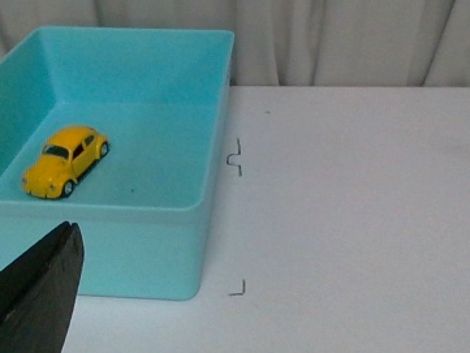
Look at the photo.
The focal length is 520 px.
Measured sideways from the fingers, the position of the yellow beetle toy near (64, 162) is 0.167 m left.
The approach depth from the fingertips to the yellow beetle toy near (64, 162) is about 0.318 m.
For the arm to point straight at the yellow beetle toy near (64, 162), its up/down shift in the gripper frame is 0.207 m down.
